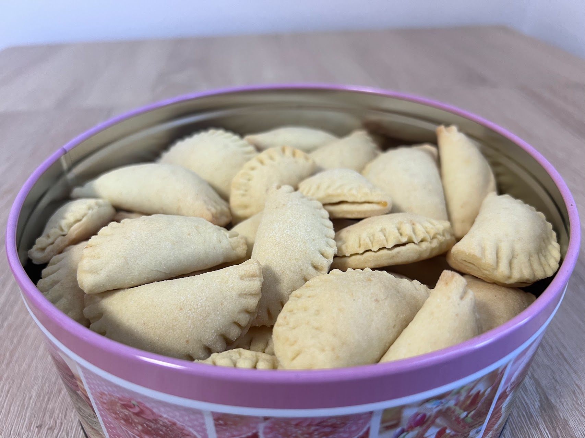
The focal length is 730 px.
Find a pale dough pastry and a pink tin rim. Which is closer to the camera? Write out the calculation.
Pale dough pastry: pixel (180, 312), depth: about 25.6 cm
Pink tin rim: pixel (305, 374), depth: about 20.8 cm
Depths: 20.8 < 25.6
Answer: pink tin rim
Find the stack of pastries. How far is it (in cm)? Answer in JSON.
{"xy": [295, 249], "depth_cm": 27.7}
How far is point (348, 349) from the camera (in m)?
0.24
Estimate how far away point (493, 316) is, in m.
0.27
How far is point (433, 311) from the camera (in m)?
0.24
